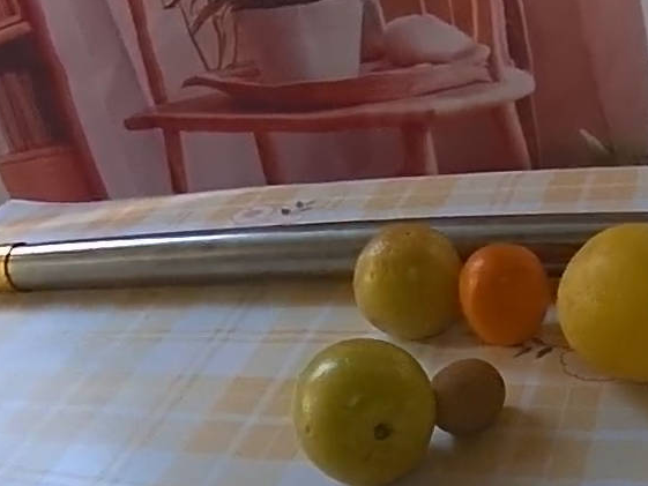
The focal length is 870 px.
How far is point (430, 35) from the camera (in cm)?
84.2
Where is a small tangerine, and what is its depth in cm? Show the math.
Position in the image: (503, 290)
Endpoints: (505, 244), (505, 346)
Size in the image = 346 - 244 = 102 px
Real size: about 4.5 cm
Depth = focal length * real size / size in the image = 870 * 4.5 / 102 = 38.4 cm
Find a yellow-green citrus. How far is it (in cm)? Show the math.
Position in the image: (406, 281)
Endpoints: (352, 283), (459, 283)
Size in the image = 459 - 352 = 107 px
Real size: about 4.9 cm
Depth = focal length * real size / size in the image = 870 * 4.9 / 107 = 39.8 cm
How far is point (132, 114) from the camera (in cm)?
109.9
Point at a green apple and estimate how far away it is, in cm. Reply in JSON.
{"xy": [362, 409], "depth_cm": 31.0}
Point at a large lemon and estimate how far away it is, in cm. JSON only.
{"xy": [640, 303], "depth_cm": 30.6}
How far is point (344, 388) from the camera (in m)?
0.312
